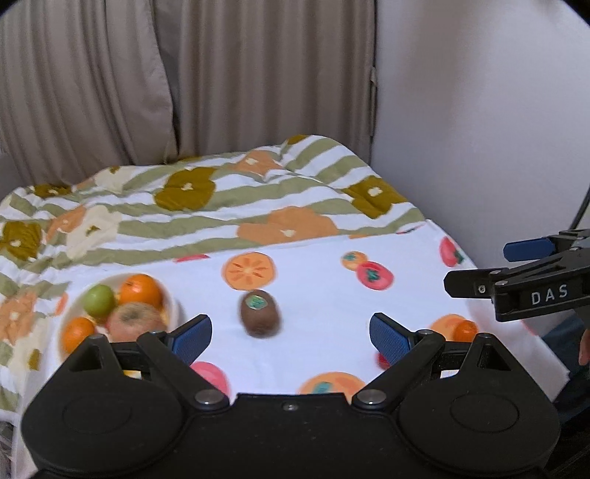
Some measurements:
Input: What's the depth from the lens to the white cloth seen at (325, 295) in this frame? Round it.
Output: 39 cm.
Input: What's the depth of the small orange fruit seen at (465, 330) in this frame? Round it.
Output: 30 cm.
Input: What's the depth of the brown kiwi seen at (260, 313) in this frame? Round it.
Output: 32 cm.
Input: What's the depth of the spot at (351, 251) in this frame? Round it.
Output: 47 cm.
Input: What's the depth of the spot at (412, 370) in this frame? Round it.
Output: 7 cm.
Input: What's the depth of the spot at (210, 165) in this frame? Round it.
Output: 119 cm.
